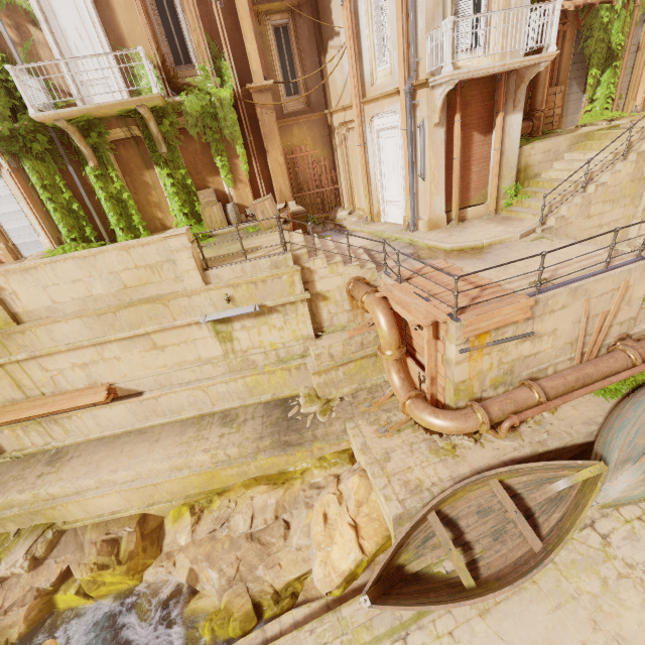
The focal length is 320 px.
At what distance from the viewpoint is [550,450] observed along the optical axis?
7602mm

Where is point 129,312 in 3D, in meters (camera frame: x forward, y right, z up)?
(8.98, -5.37, 0.27)

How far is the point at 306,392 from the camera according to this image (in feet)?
34.0

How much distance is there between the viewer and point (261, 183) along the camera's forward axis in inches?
526

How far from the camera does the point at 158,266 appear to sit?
857 centimetres

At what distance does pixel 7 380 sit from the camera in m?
9.53

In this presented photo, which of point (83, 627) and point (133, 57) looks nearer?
point (83, 627)

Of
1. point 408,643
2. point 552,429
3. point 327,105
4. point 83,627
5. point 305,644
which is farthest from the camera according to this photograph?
point 327,105

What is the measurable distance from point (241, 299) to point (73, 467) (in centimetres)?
718

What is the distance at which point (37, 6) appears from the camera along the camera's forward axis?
9.41 meters

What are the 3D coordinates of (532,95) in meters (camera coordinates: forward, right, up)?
(12.60, 8.21, 8.88)

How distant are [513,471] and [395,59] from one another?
12450 millimetres

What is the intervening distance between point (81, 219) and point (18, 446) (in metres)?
8.00

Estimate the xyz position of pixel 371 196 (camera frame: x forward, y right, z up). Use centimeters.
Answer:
(1385, 210, 543)

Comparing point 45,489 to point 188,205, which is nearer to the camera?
point 45,489

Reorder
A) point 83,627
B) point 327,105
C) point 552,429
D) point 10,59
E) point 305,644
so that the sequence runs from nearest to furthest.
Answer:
point 305,644, point 552,429, point 83,627, point 10,59, point 327,105

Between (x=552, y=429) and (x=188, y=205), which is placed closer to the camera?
(x=552, y=429)

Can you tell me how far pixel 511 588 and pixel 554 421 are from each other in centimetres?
401

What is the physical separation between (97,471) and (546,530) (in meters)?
11.5

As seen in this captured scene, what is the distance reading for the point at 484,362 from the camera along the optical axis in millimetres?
7387

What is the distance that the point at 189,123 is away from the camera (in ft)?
37.4

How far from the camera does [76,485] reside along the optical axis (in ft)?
30.1

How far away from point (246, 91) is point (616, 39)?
1537cm
